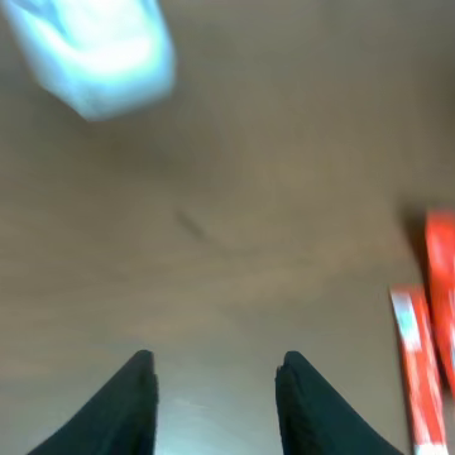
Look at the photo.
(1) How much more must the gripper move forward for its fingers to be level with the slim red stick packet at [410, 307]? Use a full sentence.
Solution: The along-axis distance from the fingertips to the slim red stick packet at [410, 307] works out to 21.7 cm.
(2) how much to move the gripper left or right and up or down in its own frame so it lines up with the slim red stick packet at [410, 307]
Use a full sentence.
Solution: To line the gripper up with the slim red stick packet at [410, 307] in its own frame, it should move 17.1 cm right and 14.5 cm down.
